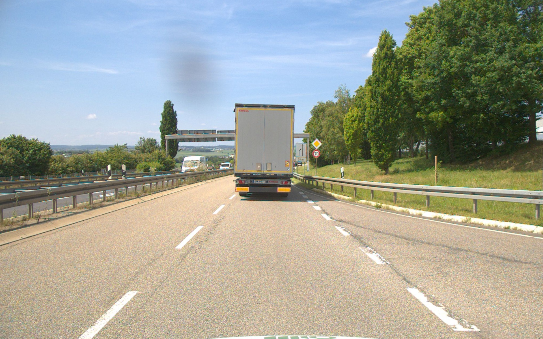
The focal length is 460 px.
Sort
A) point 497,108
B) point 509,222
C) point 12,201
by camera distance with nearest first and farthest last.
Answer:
point 12,201
point 509,222
point 497,108

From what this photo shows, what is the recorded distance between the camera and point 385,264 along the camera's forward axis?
7.25 metres

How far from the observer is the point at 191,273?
6.57 meters

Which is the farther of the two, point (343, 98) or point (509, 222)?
point (343, 98)

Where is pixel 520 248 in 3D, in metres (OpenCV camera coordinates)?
(4.56, 1.46, 8.52)

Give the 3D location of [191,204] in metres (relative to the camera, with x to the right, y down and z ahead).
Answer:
(-3.28, 1.39, 17.72)

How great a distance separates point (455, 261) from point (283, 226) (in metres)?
4.91

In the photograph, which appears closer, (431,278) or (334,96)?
(431,278)

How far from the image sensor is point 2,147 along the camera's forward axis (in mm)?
54320

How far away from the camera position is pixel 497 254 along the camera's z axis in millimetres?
8080

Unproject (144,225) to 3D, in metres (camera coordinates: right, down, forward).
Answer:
(-3.37, 1.42, 11.68)

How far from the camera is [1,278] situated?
6.13 meters

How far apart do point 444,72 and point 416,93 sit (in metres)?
4.10

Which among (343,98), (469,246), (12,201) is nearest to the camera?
(469,246)

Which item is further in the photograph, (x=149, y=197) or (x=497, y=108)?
(x=497, y=108)

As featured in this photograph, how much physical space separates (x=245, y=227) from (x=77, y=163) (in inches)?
2375

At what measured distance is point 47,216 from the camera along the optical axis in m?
12.1

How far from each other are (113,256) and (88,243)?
4.77ft

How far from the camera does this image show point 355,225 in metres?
12.1

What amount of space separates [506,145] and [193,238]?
26.8m

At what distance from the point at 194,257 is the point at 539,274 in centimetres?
531

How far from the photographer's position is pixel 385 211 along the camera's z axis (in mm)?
15786

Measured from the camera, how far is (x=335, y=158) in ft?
254
